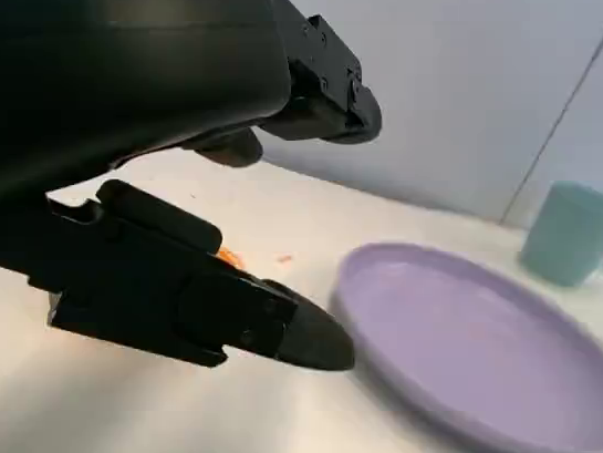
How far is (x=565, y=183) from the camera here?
51.3 cm

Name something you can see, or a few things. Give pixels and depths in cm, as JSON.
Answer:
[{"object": "plate", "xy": [490, 360], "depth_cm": 30.8}]

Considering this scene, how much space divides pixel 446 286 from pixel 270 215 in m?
0.173

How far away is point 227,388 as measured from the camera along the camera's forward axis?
22.9cm

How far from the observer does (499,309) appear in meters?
0.357

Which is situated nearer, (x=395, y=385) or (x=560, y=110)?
(x=395, y=385)

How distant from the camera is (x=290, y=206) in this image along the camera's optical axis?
455mm

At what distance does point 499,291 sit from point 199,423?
0.270m

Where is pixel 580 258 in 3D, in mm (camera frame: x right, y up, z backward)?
(274, -32, -429)

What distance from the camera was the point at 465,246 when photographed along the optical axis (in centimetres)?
49.0

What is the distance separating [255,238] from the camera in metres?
0.377

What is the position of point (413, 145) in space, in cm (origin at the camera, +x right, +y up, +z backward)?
(13.8, 10.0, -53.9)

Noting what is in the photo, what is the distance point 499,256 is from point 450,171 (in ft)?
0.409

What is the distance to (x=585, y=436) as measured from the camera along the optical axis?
0.820ft

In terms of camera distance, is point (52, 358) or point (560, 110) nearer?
point (52, 358)

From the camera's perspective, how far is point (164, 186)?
1.355 ft

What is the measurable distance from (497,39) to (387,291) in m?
0.332

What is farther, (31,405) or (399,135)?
(399,135)
